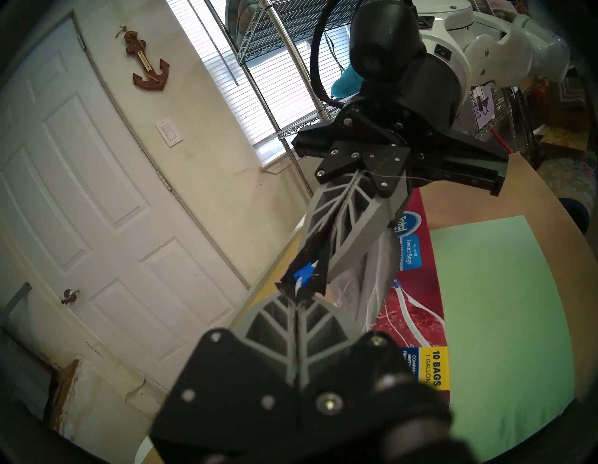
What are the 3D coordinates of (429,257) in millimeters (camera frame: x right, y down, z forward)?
(170, 35, 281)

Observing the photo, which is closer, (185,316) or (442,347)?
(442,347)

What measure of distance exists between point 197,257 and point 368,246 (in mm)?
1142

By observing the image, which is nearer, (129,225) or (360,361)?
(360,361)

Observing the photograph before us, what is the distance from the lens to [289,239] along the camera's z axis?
0.512 m

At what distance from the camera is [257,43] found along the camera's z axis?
78.8 cm

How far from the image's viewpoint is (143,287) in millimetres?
1053

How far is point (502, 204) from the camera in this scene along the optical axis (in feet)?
0.941

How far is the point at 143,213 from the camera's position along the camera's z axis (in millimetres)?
980

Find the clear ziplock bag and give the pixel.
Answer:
(364, 291)

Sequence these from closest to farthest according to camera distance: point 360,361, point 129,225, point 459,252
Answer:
point 360,361
point 459,252
point 129,225

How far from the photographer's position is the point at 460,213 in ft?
1.047

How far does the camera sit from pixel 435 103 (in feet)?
0.410

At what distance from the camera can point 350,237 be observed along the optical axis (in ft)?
0.398

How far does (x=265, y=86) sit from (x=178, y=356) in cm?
155.8

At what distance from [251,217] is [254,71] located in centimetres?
72.5

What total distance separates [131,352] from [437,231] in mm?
1525

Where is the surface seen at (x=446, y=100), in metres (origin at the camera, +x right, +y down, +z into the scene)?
(0.097, -0.084, 0.131)
